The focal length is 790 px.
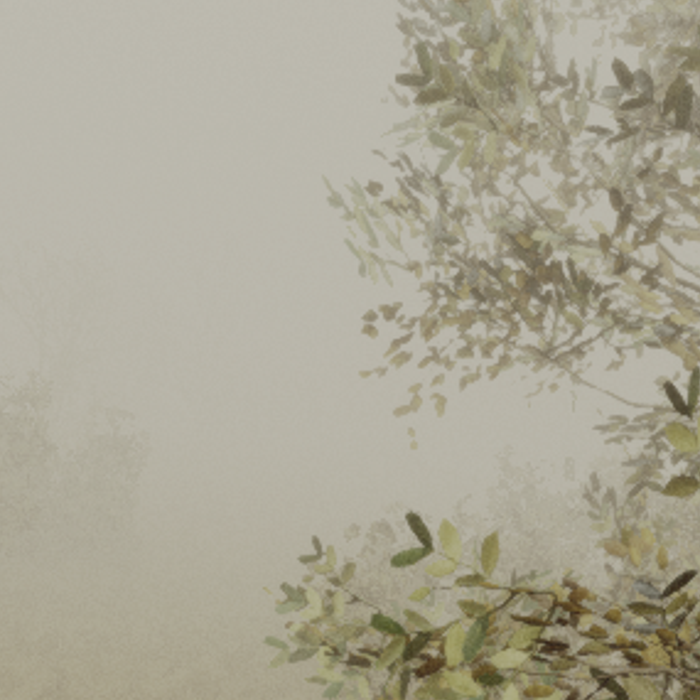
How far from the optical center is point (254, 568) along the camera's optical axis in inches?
1020

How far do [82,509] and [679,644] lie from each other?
2446cm

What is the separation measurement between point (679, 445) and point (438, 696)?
1346mm

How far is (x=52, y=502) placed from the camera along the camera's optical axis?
23.9 m

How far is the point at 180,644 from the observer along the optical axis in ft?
62.6

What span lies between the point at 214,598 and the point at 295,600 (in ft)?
59.9

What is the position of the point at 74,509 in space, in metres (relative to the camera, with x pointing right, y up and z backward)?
(-8.48, -5.00, -24.20)

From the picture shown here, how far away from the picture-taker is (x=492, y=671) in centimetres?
333

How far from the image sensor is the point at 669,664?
3.26 metres

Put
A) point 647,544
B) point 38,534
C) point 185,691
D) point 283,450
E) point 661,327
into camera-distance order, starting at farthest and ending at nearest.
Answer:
1. point 283,450
2. point 38,534
3. point 185,691
4. point 661,327
5. point 647,544

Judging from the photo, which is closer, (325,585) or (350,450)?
(325,585)

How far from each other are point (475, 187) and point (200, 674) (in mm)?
14025

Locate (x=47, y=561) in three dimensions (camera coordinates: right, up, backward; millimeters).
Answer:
(-9035, -6397, -23434)

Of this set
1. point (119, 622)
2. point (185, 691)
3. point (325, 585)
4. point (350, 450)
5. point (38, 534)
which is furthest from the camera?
point (350, 450)

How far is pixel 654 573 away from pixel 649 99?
24.8 ft

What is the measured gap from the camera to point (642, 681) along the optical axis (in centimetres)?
356

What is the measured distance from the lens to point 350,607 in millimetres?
14019

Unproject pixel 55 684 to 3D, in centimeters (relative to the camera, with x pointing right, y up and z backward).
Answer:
(-584, -667, -1541)

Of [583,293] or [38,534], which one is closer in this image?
[583,293]
